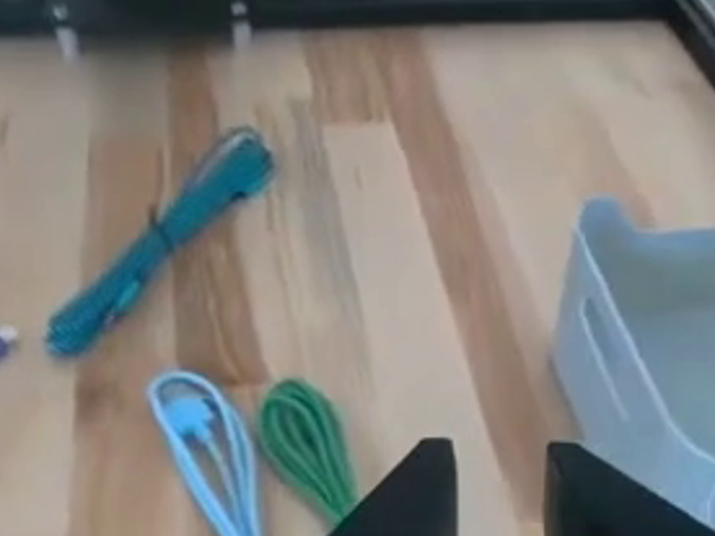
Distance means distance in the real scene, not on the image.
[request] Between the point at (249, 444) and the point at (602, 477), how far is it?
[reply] about 27.7 centimetres
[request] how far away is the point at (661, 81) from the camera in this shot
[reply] about 55.8 centimetres
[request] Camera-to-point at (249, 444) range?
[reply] about 35.2 centimetres
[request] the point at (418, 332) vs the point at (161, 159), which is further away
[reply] the point at (161, 159)
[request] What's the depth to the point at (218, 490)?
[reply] about 34.0 centimetres
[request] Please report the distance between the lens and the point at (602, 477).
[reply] about 9.0 centimetres
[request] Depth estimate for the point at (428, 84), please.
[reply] about 54.2 centimetres
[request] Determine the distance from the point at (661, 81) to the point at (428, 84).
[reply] about 15.8 centimetres
